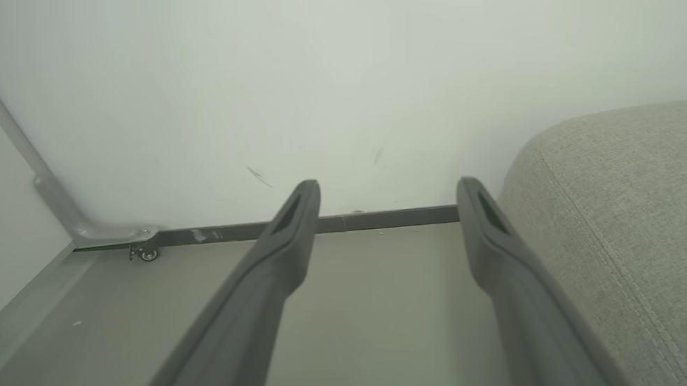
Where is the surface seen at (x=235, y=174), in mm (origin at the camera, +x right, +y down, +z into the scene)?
(-233, -42, 788)

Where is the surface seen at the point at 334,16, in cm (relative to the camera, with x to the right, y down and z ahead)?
(-1.2, -28.7, 57.5)

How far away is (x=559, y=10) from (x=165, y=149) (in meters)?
0.783

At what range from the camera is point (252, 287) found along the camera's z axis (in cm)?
7.6

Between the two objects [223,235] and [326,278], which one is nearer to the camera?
[326,278]

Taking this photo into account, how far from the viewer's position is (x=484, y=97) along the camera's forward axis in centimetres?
60.9

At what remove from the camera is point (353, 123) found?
0.676 metres

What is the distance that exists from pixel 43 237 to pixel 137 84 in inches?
17.27

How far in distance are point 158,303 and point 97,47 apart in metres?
0.517

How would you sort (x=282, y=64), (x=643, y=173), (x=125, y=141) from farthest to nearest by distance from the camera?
1. (x=125, y=141)
2. (x=282, y=64)
3. (x=643, y=173)

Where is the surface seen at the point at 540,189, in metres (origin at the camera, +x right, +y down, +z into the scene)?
(0.193, -0.004, 0.325)

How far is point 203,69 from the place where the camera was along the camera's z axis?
2.175ft

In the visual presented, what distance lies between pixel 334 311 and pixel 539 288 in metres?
0.626

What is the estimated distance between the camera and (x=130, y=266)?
891 mm

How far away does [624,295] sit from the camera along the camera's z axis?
0.205 m

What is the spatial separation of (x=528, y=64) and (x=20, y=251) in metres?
1.077

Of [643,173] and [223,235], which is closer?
[643,173]

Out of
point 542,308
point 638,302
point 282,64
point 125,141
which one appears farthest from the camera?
point 125,141

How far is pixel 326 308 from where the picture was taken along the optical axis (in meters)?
0.665

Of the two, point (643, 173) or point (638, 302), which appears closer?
point (638, 302)

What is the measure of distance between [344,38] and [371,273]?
44.6cm

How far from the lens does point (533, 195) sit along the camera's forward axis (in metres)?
0.333

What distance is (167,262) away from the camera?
87.5 cm
